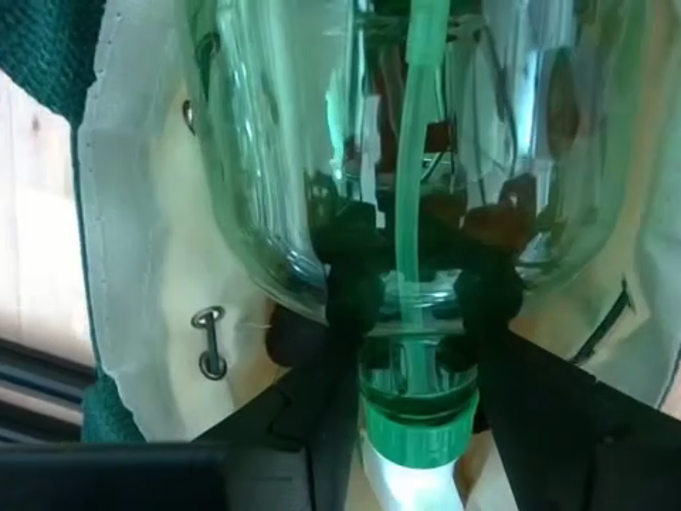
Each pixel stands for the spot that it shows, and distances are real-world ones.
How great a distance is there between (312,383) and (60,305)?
0.267 metres

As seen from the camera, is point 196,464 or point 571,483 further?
point 571,483

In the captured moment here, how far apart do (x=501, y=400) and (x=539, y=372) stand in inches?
0.55

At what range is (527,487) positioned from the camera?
0.253 ft

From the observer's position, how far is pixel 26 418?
300mm

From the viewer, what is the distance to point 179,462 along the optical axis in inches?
1.42

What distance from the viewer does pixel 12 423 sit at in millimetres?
300

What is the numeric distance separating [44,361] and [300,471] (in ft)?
1.018

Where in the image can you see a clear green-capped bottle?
(403, 171)

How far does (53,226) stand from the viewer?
267 mm

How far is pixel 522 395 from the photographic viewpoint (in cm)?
7.7

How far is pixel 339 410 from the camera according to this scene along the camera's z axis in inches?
3.04

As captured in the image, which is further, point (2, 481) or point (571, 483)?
point (571, 483)

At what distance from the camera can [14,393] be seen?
11.70 inches

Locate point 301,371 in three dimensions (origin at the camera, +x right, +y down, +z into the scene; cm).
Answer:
(-0.7, 2.0, 8.0)

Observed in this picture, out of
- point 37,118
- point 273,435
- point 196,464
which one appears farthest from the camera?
point 37,118

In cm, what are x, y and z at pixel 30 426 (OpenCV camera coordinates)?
(-19.6, 10.8, 30.1)

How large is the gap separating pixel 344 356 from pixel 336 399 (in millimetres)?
13
